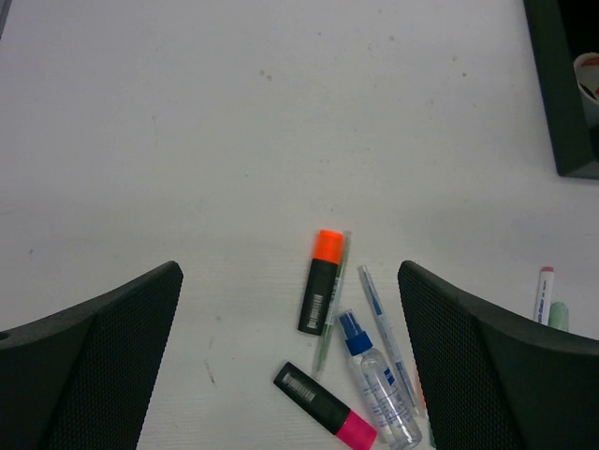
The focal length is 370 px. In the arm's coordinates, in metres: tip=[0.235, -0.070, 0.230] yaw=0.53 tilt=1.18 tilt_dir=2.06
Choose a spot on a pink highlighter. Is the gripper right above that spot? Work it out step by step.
Pink highlighter: at (323, 405)
Spot straight below the gripper: (268, 327)
Error right in the picture ~ 0.050 m
Error up in the picture ~ -0.067 m
Picture right, in the arm's axes = (cos(yaw), sin(yaw)) = (cos(0.53), sin(0.53)) = (0.863, 0.506)
Picture up, in the arm's axes = (-sin(yaw), cos(yaw)) = (-0.506, 0.863)
Move = error right * picture right + error up * picture up = 0.050 * (0.863, 0.506) + (-0.067) * (-0.506, 0.863) = (0.077, -0.033) m
Goal = tip + move = (0.235, -0.070) + (0.077, -0.033) = (0.312, -0.103) m
Distance to move = sqrt(0.077**2 + (-0.033)**2) = 0.084 m
Lined up (within 0.02 m)? 0.084 >= 0.02, so no
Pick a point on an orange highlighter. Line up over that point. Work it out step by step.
Orange highlighter: at (320, 286)
Spot straight below the gripper: (268, 327)
Error right in the picture ~ 0.048 m
Error up in the picture ~ 0.039 m
Picture right, in the arm's axes = (cos(yaw), sin(yaw)) = (cos(0.53), sin(0.53)) = (0.863, 0.506)
Picture up, in the arm's axes = (-sin(yaw), cos(yaw)) = (-0.506, 0.863)
Move = error right * picture right + error up * picture up = 0.048 * (0.863, 0.506) + 0.039 * (-0.506, 0.863) = (0.022, 0.058) m
Goal = tip + move = (0.235, -0.070) + (0.022, 0.058) = (0.257, -0.012) m
Distance to move = sqrt(0.022**2 + 0.058**2) = 0.062 m
Already lined up (within 0.02 m)? 0.062 >= 0.02, so no
